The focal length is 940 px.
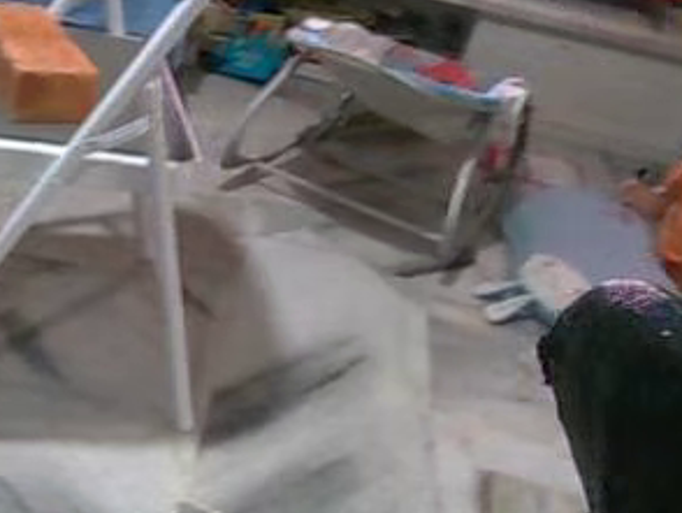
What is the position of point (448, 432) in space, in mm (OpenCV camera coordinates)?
(147, 248, 1351)

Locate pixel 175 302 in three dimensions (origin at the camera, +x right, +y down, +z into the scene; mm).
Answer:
(-194, 54, 1077)

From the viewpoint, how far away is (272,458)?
1201mm

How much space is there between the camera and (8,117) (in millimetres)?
961

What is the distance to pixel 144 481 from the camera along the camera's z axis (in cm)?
110.1

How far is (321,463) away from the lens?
122.5cm

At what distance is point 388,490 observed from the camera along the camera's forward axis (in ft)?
4.008

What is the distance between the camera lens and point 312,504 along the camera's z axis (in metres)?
1.159

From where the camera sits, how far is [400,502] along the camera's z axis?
3.981ft

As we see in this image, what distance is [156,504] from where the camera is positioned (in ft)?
3.533

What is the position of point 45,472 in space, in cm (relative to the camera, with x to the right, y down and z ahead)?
(-34.9, 25.6, 106.4)

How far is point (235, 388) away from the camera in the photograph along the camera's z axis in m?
1.294
